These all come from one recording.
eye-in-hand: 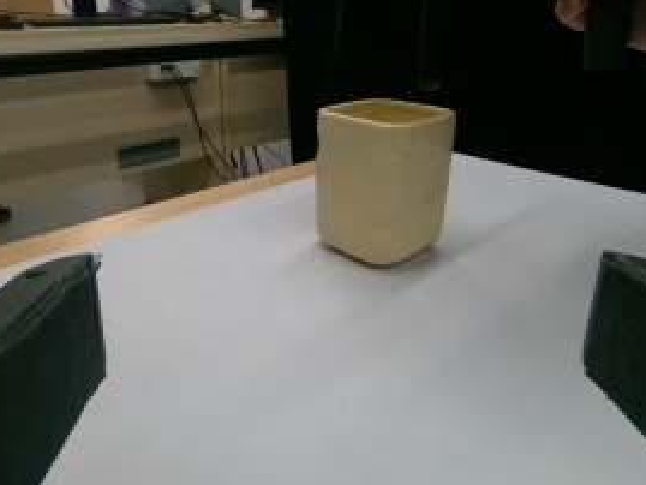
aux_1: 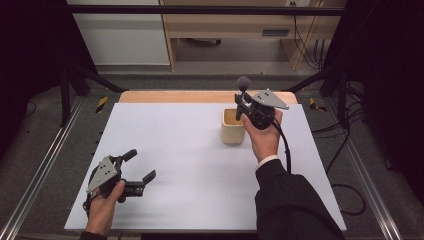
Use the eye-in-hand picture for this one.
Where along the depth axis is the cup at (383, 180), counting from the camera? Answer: 36cm
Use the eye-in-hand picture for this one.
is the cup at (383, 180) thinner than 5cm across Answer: no
